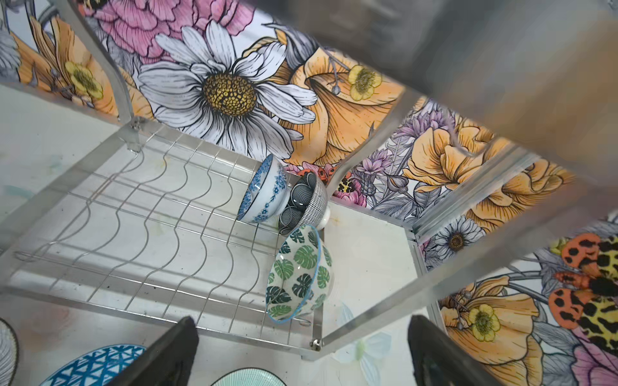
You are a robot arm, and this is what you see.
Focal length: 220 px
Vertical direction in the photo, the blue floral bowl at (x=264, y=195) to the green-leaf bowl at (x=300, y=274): down.
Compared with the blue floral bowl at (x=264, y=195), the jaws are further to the right in the image.
